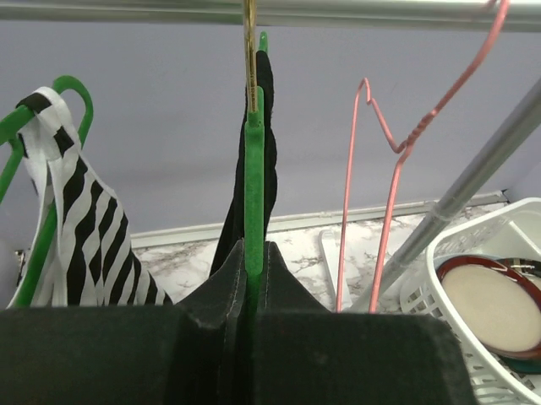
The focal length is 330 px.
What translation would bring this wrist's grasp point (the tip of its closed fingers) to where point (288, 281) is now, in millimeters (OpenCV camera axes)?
(11, 3, -54)

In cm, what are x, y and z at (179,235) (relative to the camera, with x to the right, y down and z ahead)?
(-18.9, 5.9, 67.1)

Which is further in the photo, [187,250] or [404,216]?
[404,216]

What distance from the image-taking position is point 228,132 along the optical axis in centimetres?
51.5

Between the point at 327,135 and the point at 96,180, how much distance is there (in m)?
0.371

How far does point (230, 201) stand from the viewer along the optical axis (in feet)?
2.144

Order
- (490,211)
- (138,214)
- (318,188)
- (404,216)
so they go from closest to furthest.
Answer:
(138,214) → (318,188) → (404,216) → (490,211)

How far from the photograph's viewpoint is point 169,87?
0.429 m

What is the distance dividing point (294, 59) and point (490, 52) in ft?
1.024

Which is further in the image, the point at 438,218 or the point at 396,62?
the point at 396,62

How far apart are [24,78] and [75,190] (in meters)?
0.184

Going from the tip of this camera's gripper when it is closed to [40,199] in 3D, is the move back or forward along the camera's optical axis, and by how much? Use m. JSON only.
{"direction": "forward", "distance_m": 0.123}

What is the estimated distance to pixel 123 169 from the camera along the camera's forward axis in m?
0.523

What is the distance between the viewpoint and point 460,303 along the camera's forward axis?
588mm

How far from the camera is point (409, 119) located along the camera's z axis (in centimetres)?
57.9

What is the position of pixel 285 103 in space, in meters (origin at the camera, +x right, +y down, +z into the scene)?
(0.019, -0.154, 0.492)

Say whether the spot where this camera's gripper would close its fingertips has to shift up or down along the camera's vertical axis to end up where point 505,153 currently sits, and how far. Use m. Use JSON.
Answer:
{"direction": "up", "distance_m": 0.060}

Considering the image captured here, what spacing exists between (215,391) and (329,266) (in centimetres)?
61.8

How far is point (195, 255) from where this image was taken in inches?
25.55

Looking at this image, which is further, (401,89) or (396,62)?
(401,89)

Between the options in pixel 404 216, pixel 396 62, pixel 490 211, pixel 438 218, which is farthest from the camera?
pixel 490 211

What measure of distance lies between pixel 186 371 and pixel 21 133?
11.25 inches

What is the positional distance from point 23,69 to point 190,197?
1.029 feet

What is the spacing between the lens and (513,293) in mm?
605

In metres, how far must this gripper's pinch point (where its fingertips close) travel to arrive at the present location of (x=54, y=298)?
0.213

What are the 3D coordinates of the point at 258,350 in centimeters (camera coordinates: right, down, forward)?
(-0.1, 1.3, 3.0)

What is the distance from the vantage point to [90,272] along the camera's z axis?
32.3 centimetres
